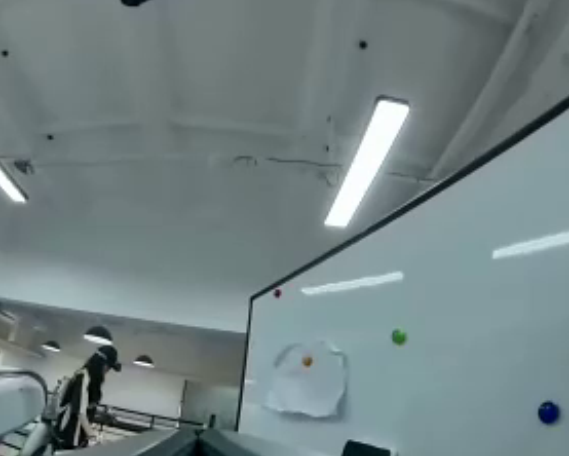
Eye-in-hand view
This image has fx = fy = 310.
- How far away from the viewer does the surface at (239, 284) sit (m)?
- approximately 3.55 m
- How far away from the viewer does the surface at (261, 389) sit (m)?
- approximately 0.93 m
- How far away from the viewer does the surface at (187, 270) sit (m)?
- approximately 3.50 m
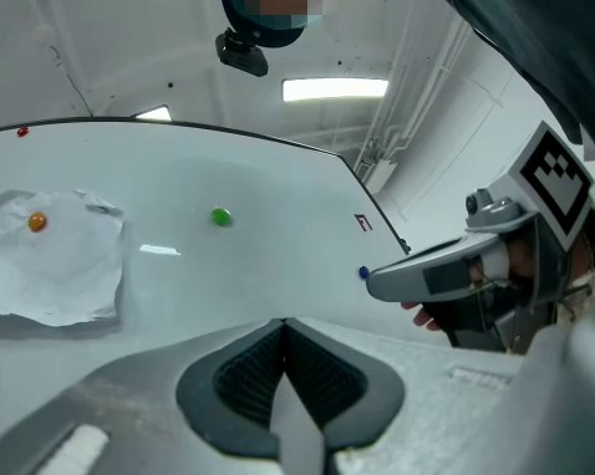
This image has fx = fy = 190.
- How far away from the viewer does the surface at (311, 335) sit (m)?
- approximately 0.09 m
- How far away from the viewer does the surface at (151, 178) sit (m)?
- approximately 0.25 m
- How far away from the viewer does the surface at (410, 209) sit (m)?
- approximately 3.33 m
